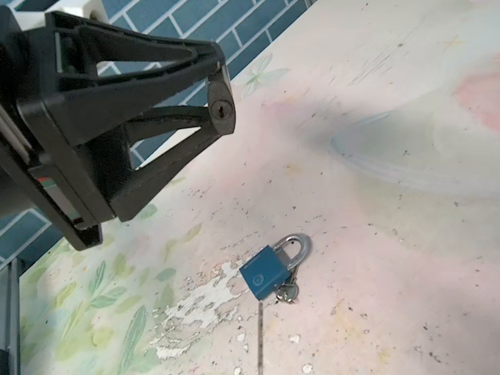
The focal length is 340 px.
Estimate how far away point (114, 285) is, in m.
0.41
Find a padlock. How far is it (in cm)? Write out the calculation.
Pixel: (265, 271)
Opposite edges: (265, 246), (290, 276)
Size in the image = √((290 - 265)² + (276 - 246)²) = 39 px
Real size ≈ 3.4 cm
Depth = focal length · real size / size in the image = 340 · 3.4 / 39 = 29.6 cm
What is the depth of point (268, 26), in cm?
68.3
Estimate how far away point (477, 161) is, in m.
0.28
